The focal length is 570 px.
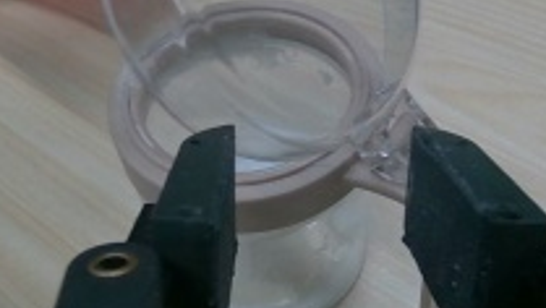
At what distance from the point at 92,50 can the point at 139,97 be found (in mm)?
170

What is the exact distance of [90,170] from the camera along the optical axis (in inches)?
10.46

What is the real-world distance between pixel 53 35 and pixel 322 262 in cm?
21.3

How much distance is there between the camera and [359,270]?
0.223 meters

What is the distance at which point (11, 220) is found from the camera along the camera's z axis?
252 millimetres

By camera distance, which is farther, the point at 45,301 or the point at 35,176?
the point at 35,176

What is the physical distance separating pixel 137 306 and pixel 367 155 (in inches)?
3.69

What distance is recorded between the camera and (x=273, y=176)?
0.486 ft

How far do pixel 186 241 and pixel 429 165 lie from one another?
0.042 m

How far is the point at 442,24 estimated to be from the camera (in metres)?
0.310

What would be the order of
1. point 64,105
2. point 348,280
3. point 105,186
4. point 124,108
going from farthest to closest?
point 64,105, point 105,186, point 348,280, point 124,108

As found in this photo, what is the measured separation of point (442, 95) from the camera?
11.00 inches

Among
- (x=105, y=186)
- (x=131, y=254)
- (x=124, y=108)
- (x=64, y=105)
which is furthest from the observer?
(x=64, y=105)

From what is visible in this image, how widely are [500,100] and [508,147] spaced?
2.9cm

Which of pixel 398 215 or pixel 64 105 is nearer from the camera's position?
pixel 398 215

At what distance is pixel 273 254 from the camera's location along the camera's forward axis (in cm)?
22.9

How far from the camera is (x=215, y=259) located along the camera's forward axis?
0.072m

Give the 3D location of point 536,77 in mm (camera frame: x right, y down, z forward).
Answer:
(132, -39, 282)

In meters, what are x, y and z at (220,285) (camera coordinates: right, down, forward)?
(-0.007, 0.017, 0.075)

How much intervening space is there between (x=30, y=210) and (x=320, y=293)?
5.31 inches

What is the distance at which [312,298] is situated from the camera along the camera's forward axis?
21.8cm

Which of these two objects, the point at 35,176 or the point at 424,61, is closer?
the point at 35,176

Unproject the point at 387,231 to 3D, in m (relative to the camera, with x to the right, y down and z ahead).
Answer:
(0.047, 0.032, 0.236)
